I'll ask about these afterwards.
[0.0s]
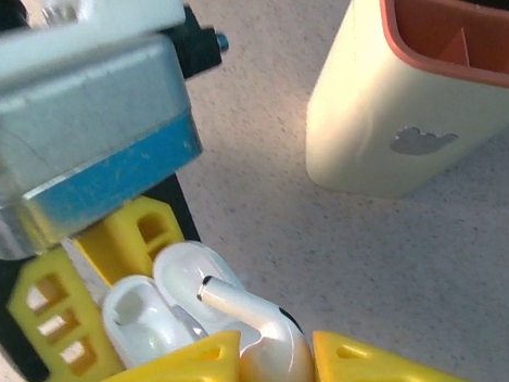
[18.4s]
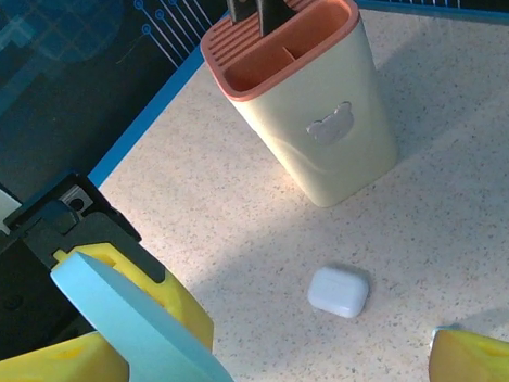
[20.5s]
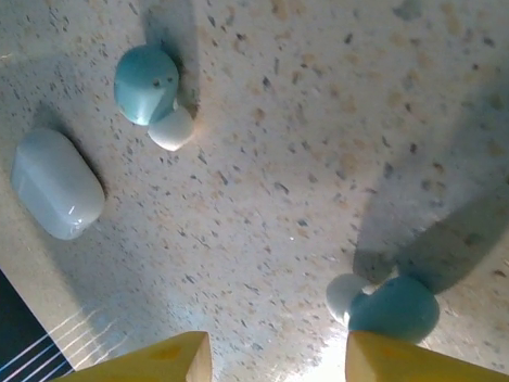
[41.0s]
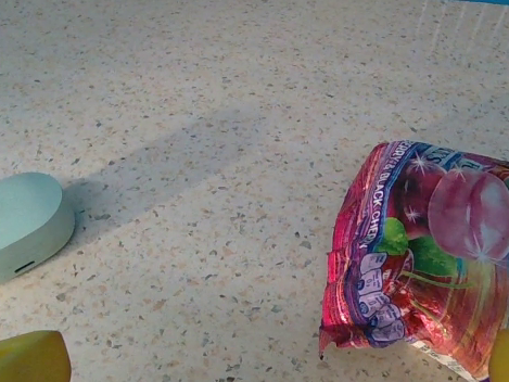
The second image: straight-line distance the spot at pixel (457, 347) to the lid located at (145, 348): 6.1 centimetres
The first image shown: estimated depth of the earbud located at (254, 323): 9.1 centimetres
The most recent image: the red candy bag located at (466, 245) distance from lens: 14.1 centimetres
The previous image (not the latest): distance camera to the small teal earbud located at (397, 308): 8.6 centimetres
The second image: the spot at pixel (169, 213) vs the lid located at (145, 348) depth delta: 53.3 centimetres
